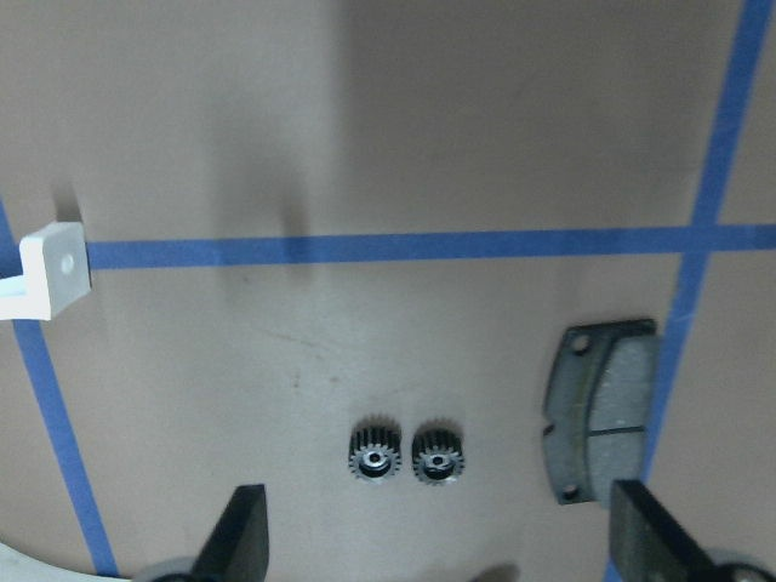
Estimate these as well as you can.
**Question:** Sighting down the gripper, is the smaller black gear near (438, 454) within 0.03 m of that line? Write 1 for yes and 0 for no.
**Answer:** 1

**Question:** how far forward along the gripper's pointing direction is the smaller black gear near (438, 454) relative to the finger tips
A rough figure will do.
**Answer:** 0.06 m

